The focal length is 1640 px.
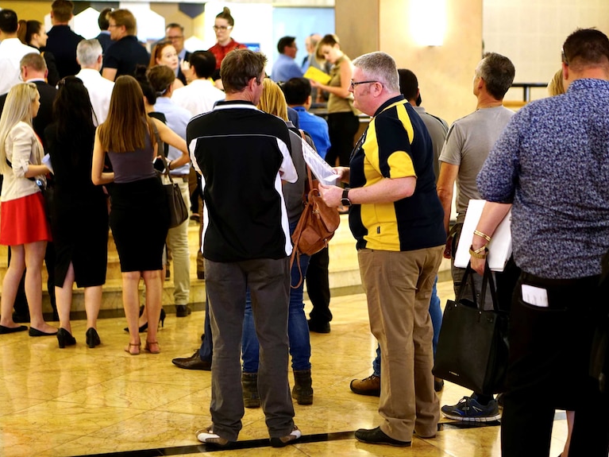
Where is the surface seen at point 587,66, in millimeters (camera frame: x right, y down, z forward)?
(863, -493, 4971)

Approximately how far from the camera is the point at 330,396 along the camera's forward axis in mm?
8718

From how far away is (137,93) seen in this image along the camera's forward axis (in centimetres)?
983

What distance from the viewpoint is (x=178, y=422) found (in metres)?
7.87

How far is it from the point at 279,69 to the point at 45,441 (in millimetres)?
11313

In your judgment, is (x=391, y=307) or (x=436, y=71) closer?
(x=391, y=307)

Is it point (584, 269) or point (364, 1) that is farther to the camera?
point (364, 1)

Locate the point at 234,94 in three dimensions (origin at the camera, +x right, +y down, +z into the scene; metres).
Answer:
(-0.29, -0.55, 6.78)

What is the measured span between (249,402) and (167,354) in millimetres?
2235

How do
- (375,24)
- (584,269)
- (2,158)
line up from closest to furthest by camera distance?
(584,269), (2,158), (375,24)

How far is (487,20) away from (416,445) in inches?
870

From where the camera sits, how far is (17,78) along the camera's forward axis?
14642mm

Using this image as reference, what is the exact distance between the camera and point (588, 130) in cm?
477

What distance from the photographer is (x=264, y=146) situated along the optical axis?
263 inches

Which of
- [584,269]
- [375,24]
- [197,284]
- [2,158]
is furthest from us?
[375,24]

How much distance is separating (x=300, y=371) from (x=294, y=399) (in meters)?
0.21

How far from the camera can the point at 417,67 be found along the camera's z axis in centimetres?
1648

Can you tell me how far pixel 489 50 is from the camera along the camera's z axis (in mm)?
28308

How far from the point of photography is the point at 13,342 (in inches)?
437

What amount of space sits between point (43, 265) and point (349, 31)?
5.72 meters

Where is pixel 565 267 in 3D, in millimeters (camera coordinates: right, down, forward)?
(771, 115, 4823)

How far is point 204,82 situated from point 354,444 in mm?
6855
